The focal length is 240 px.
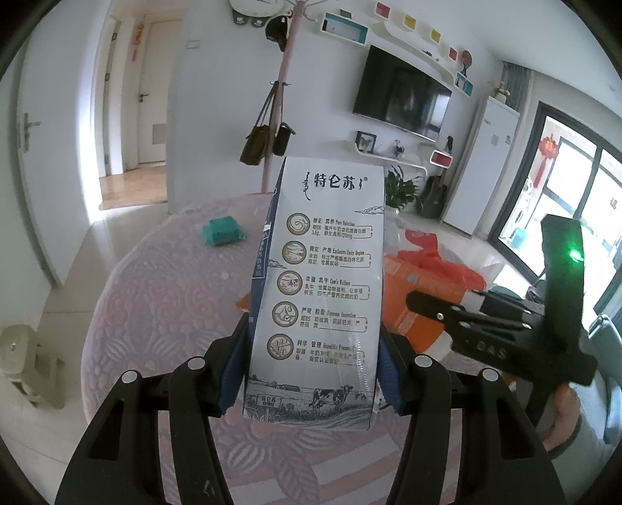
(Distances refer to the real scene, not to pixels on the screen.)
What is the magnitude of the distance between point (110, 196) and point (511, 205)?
180.45 inches

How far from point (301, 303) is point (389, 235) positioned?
0.26 metres

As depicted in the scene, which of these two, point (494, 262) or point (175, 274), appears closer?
point (175, 274)

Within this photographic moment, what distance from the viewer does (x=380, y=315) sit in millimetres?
98

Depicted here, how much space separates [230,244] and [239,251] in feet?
0.06

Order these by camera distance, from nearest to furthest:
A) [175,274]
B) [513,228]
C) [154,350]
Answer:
[154,350], [175,274], [513,228]

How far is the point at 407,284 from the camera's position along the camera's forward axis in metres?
0.19

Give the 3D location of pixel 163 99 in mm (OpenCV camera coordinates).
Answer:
(-1708, -1837, 1925)

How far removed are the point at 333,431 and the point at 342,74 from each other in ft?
6.25

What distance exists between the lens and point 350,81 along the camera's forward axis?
55.09 inches

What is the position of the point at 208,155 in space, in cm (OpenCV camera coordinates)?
(-69.3, -69.5, 141.7)

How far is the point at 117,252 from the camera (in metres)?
1.19

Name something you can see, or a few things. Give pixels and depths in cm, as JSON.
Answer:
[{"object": "round table", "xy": [163, 303], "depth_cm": 20.4}, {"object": "coat stand", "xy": [285, 63], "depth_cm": 105.4}, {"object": "green packet", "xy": [223, 232], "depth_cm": 28.4}]

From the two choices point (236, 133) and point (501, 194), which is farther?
point (501, 194)

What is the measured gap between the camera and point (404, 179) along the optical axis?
86.05 inches

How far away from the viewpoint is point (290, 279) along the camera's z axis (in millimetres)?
104

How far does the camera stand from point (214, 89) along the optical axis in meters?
1.14

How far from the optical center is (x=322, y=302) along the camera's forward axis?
0.329 ft
